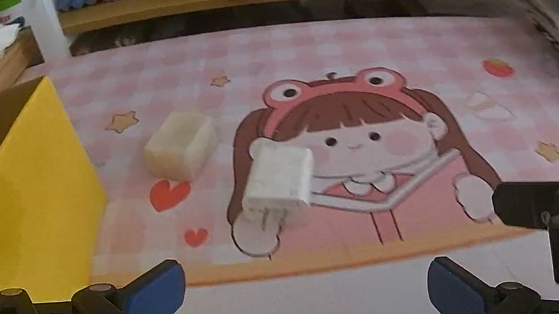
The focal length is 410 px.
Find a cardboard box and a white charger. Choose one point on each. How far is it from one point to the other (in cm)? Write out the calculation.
Cardboard box: at (29, 230), depth ≈ 18.8 cm
White charger: at (278, 183), depth ≈ 27.4 cm
Difference in the image plane ≈ 13.9 cm
Depth difference = 27.4 - 18.8 = 8.6 cm
Distance = √(difference in the image plane² + depth difference²) = √(13.9² + 8.6²) = 16.3 cm
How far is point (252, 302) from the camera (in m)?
0.239
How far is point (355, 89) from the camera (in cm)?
39.5
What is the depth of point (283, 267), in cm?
25.6
